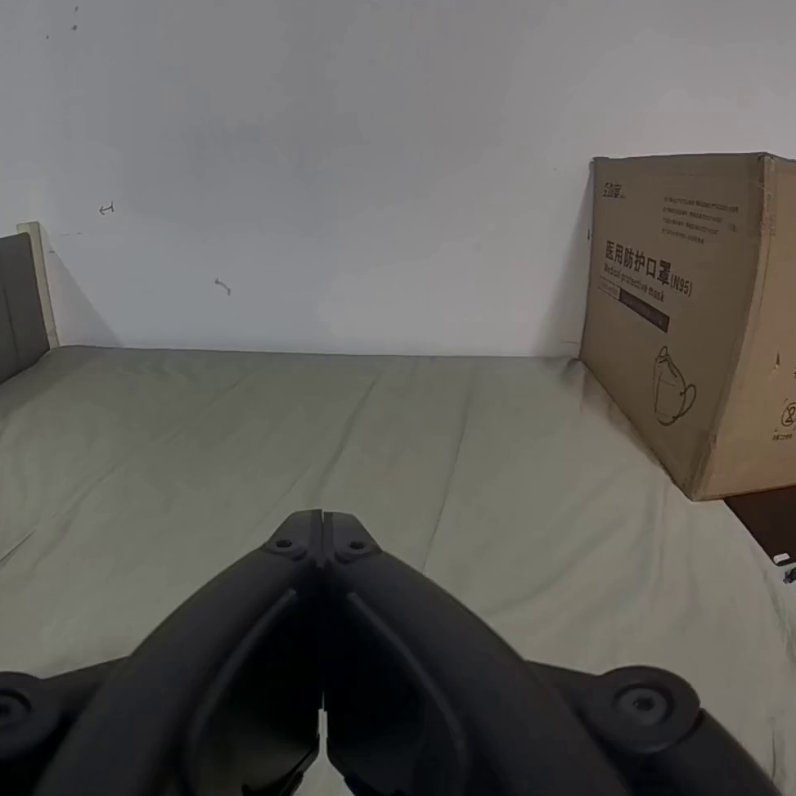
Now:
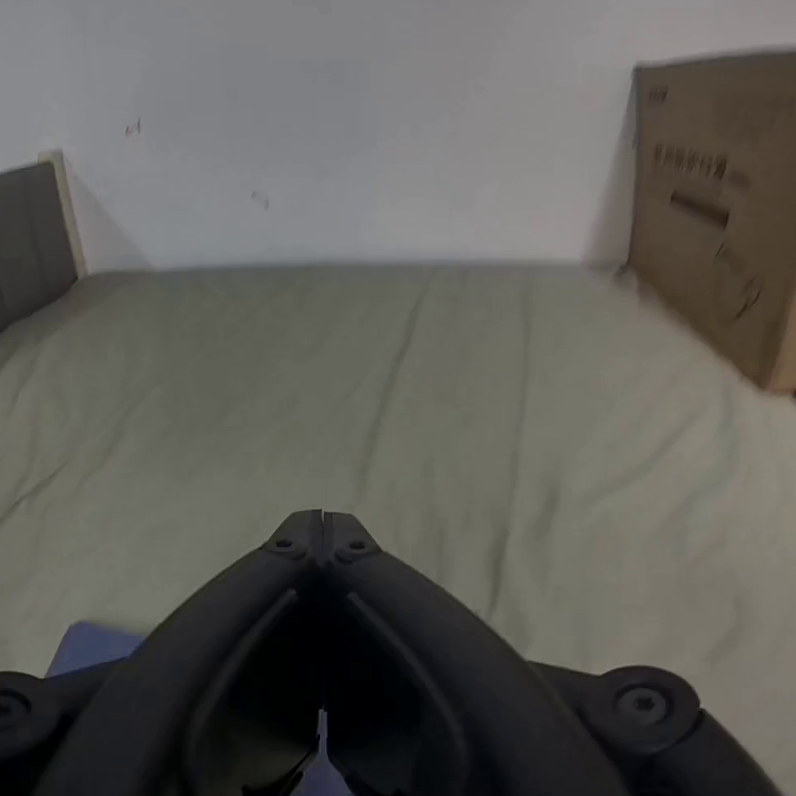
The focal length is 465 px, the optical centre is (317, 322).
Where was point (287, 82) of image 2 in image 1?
[253, 174]
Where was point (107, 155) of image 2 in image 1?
[82, 231]
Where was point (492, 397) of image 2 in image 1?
[415, 504]
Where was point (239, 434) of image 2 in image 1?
[177, 529]
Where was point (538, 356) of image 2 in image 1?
[468, 461]
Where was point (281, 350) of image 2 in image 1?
[226, 445]
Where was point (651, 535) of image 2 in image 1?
[543, 647]
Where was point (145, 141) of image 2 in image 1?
[117, 221]
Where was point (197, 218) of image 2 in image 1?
[163, 299]
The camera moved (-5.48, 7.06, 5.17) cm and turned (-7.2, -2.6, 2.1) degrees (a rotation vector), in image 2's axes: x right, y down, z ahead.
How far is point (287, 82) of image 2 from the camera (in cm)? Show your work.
Match in image 1: (253, 174)
Lens distortion: too large to triangulate
Depth by eye ≈ 99.9 cm
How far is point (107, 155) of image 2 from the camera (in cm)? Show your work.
Match in image 1: (82, 231)
Lens distortion: too large to triangulate
Depth by eye ≈ 115.3 cm
